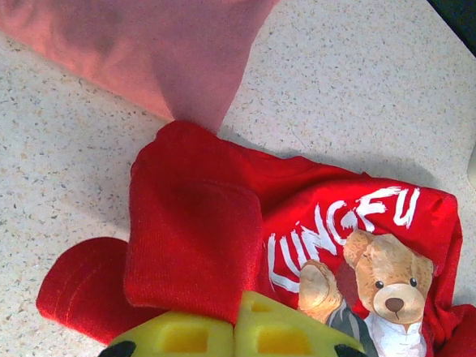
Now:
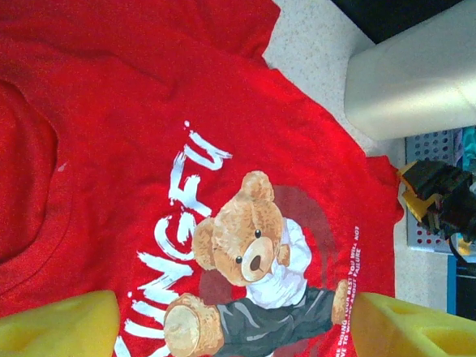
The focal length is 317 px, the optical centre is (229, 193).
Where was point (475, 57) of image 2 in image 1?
out of view
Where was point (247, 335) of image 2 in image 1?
hidden
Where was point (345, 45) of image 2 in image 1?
out of view
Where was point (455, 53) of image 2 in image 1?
out of view
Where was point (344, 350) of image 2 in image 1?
out of view
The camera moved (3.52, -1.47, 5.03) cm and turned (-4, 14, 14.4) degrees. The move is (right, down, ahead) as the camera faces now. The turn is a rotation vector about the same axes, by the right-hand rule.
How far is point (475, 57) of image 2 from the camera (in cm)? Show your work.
In image 1: out of view, so can't triangulate
Estimated depth ≈ 34.6 cm
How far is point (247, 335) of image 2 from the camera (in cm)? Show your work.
In image 1: hidden, so can't triangulate
Estimated depth ≈ 34.0 cm
